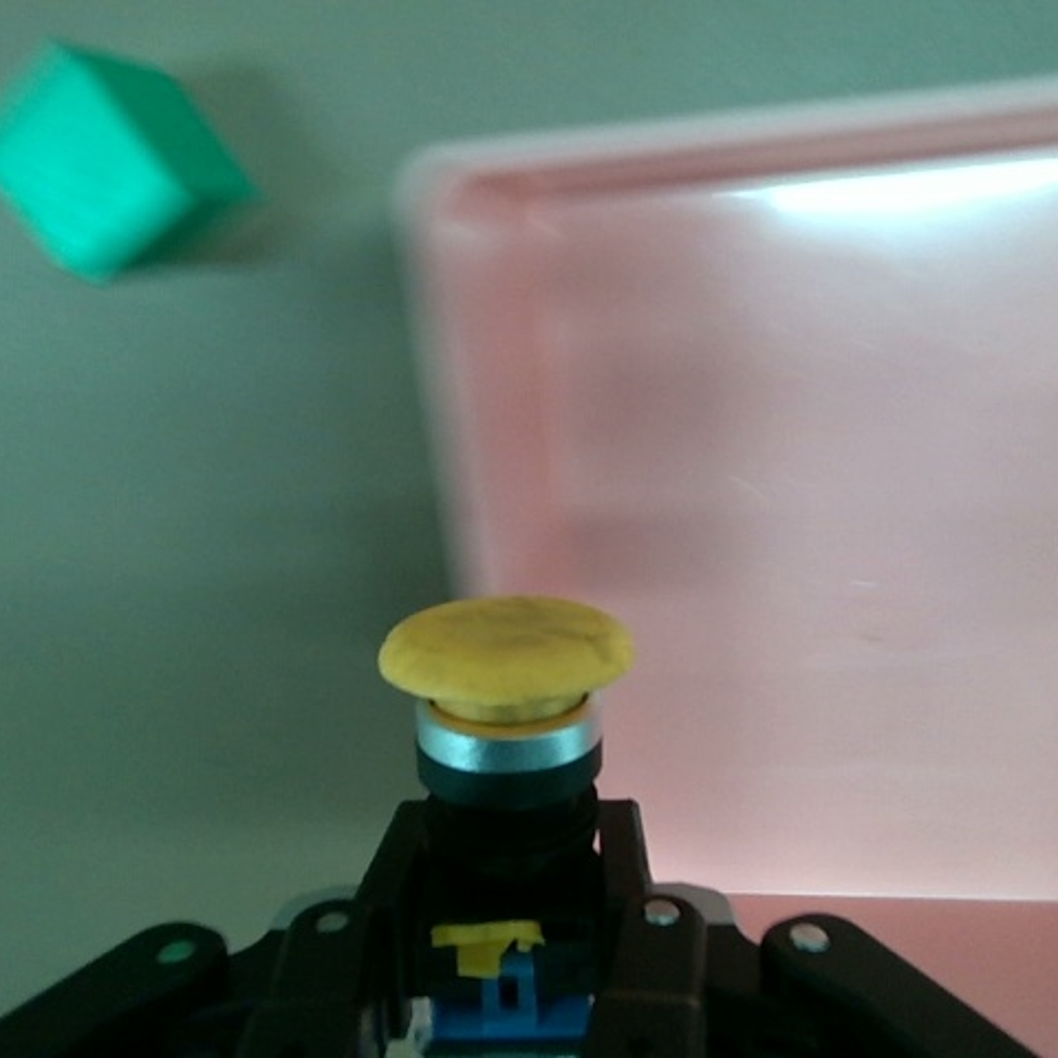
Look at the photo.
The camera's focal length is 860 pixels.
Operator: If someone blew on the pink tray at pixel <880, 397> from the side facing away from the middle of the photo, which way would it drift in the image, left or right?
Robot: left
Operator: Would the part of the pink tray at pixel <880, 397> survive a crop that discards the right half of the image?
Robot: no
